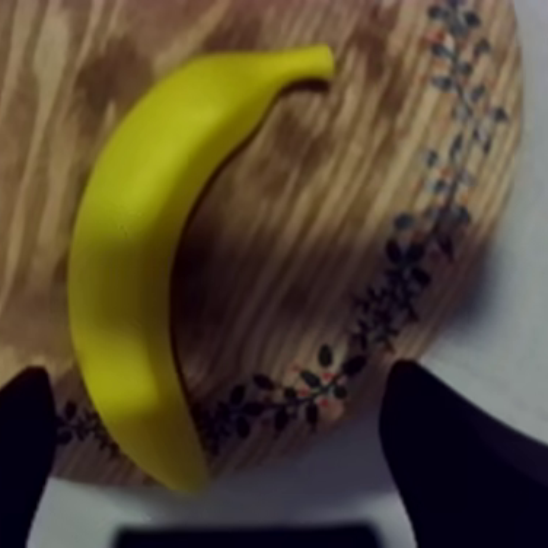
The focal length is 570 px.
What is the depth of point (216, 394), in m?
0.210
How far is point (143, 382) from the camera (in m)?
0.177
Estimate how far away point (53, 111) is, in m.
0.214
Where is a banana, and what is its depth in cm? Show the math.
Location: (198, 111)
Endpoints: (114, 439), (233, 53)
Size in the image = √((233 − 114)² + (439 − 53)²) = 404 px
Real size ≈ 13.5 cm
Distance from the camera = focal length × real size ÷ size in the image = 570 × 13.5 ÷ 404 = 19.0 cm
